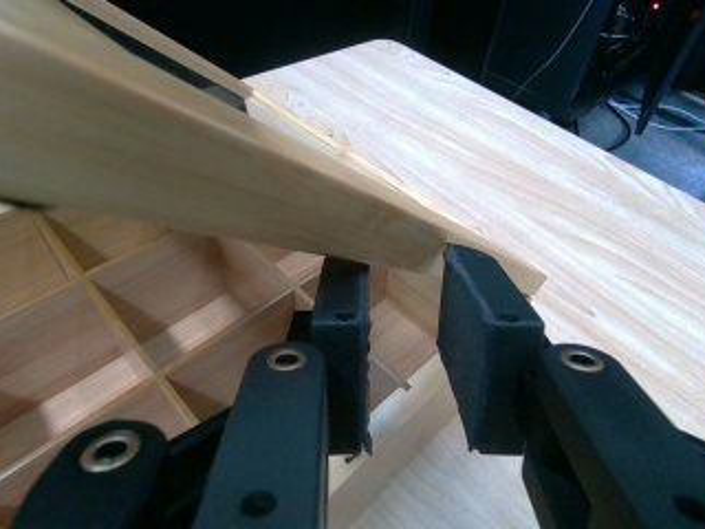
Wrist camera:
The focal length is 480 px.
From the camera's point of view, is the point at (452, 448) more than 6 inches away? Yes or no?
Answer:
yes
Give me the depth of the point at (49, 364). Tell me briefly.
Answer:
Looks like 9.3 inches.
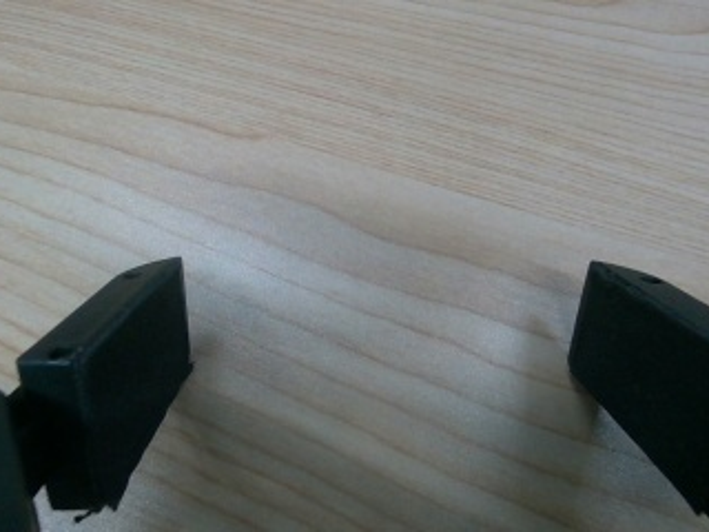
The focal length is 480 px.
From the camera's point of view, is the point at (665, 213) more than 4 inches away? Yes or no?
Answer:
yes
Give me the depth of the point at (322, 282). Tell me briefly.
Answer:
Looks like 4.4 inches.
